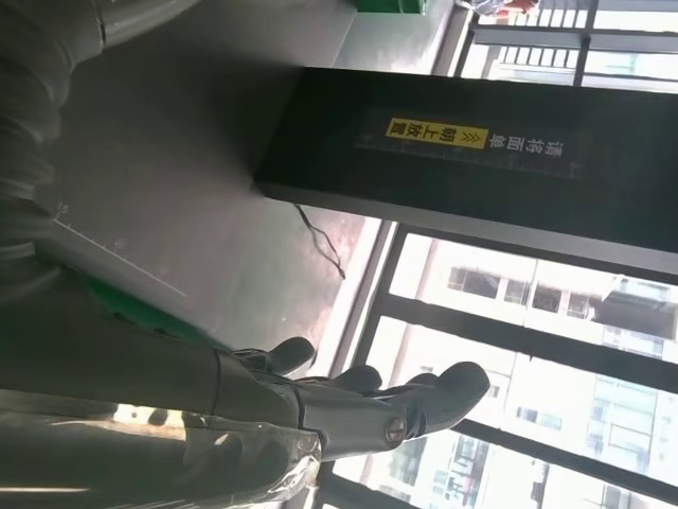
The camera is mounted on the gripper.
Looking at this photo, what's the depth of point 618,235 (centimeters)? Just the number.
31.9
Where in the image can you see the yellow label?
436,133
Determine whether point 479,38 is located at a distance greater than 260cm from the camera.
yes
